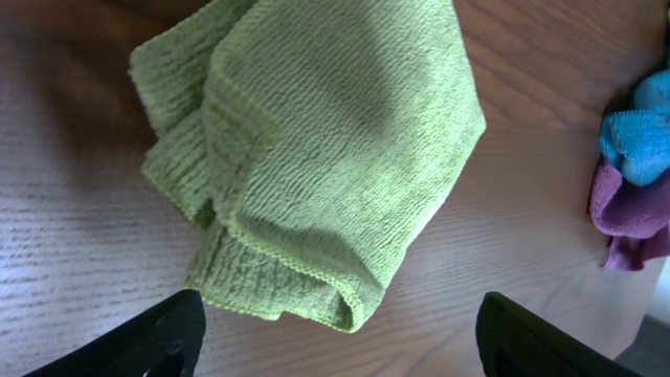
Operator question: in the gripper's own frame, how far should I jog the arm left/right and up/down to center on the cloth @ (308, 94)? left: 0.9 centimetres and up: 5.1 centimetres
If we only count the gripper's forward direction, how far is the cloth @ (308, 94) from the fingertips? roughly 4.5 centimetres
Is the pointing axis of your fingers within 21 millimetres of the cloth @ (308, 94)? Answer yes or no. no
